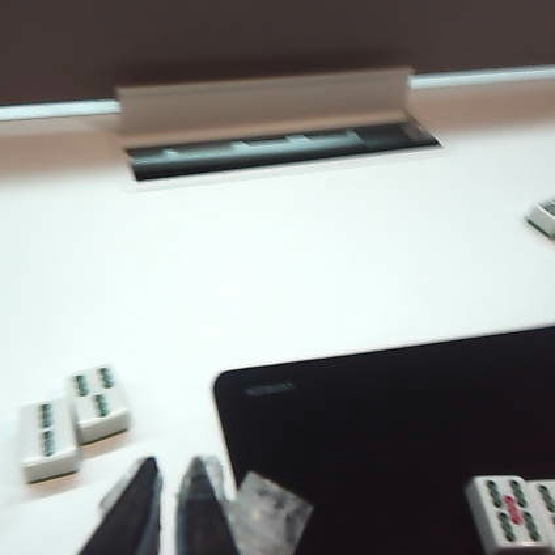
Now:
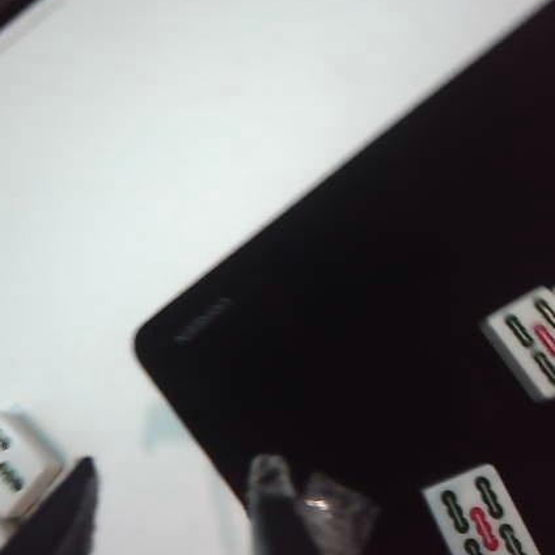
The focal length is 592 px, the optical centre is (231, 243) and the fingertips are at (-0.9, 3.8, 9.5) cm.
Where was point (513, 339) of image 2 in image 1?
[487, 496]
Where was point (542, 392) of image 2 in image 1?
[497, 539]
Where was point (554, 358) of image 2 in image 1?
[513, 522]
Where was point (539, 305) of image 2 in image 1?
[513, 484]
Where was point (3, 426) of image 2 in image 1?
[113, 373]
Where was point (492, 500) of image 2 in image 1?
out of view
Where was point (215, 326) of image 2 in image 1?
[276, 396]
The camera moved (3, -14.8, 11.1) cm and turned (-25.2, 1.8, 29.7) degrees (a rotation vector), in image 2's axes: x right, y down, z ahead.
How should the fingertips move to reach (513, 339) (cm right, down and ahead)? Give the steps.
Match in image 1: (487, 496)
Lens distortion: small
Corrected for the turn = (487, 496) rotated by (25.2, -1.8, -29.7) degrees = (479, 87)
Parallax in y = 87 - 339 = -252 px
Pixels from centre = 87 - 243 = -156 px
Depth = (focal length * move down - pixels from centre * move ahead) / parallax = (592 * (-14.8) - (-156) * 11.1) / (-252) = (-8761.6 - (-1731.6)) / (-252) = -7030 / (-252) = 27.9 cm
Right of the camera = (x - centre x) * depth / focal length = (513 - 231) * 27.9 / 592 = 13.3 cm
Down from the camera = (y - centre y) * depth / focal length = (339 - 243) * 27.9 / 592 = 4.5 cm
Offset = (right, down, depth) - fingertips = (13.3, 4.5, 27.9) - (-0.9, 3.8, 9.5) = (14.2, 0.7, 18.4) cm
Would closing now pinch that exact spot? no
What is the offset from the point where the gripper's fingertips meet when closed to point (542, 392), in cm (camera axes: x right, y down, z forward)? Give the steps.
Match in image 1: (497, 539)
Lens distortion: small
Corrected for the turn = (497, 539) rotated by (25.2, -1.8, -29.7) degrees = (499, 118)
Parallax in y = 118 - 392 = -274 px
Pixels from centre = 118 - 243 = -125 px
Depth = (focal length * move down - pixels from centre * move ahead) / parallax = (592 * (-14.8) - (-125) * 11.1) / (-274) = (-8761.6 - (-1387.5)) / (-274) = -7374.1 / (-274) = 26.9 cm
Right of the camera = (x - centre x) * depth / focal length = (542 - 231) * 26.9 / 592 = 14.1 cm
Down from the camera = (y - centre y) * depth / focal length = (392 - 243) * 26.9 / 592 = 6.8 cm
Offset = (right, down, depth) - fingertips = (14.1, 6.8, 26.9) - (-0.9, 3.8, 9.5) = (15.0, 3.0, 17.4) cm
Would closing now pinch that exact spot? no
